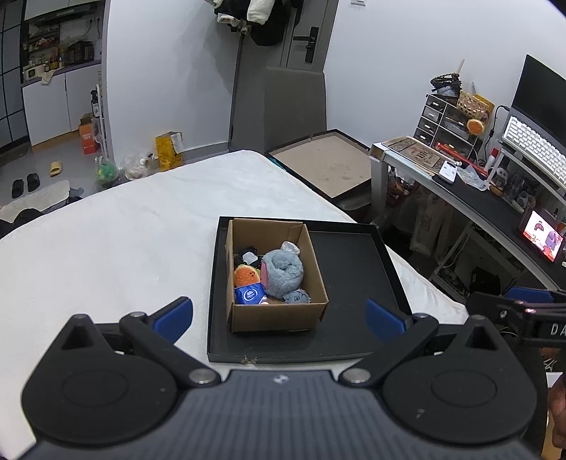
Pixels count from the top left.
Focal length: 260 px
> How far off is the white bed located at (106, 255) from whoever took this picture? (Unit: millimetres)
522 millimetres from the camera.
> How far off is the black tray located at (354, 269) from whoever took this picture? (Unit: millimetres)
600 millimetres from the camera.
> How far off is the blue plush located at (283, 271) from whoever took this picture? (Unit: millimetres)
478 millimetres from the camera.
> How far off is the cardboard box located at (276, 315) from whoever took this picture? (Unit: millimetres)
404 millimetres from the camera.
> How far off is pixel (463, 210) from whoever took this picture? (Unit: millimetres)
512 millimetres from the camera.
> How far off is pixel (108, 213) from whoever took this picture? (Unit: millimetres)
626 millimetres from the camera.
